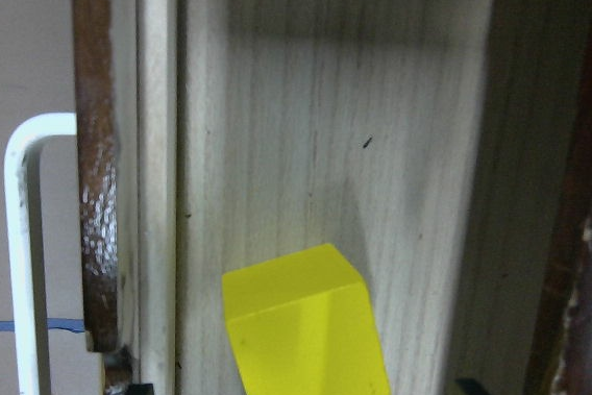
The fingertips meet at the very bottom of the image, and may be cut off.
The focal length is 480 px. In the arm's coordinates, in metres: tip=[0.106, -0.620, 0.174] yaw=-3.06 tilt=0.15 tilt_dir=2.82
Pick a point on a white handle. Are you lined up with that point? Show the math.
White handle: at (30, 136)
Spot straight below the gripper: (295, 383)
Offset right in the picture: about -0.083 m
Offset up in the picture: about 0.085 m
Picture right, in the arm's axes = (cos(yaw), sin(yaw)) = (cos(-3.06), sin(-3.06)) = (-0.997, -0.082)
Picture up, in the arm's axes = (-sin(yaw), cos(yaw)) = (0.082, -0.997)
Move = offset right * picture right + offset up * picture up = -0.083 * (-0.997, -0.082) + 0.085 * (0.082, -0.997) = (0.090, -0.078) m
Goal = tip + move = (0.106, -0.620) + (0.090, -0.078) = (0.196, -0.698) m
Distance to move = sqrt(0.090^2 + (-0.078)^2) = 0.119 m
Lined up (within 0.02 m)? 0.119 >= 0.02, so no
